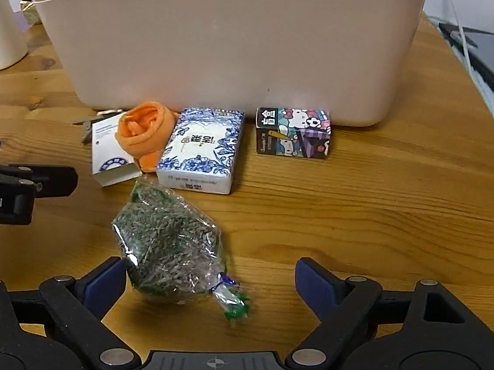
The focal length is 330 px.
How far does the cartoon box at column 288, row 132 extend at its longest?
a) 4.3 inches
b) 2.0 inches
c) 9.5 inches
b)
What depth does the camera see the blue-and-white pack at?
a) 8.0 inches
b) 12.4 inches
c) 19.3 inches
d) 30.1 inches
a)
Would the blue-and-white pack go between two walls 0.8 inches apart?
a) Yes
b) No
b)
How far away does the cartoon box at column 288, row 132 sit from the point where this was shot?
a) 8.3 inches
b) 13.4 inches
a)
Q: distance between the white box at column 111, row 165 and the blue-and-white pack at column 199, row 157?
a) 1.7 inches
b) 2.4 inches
b)
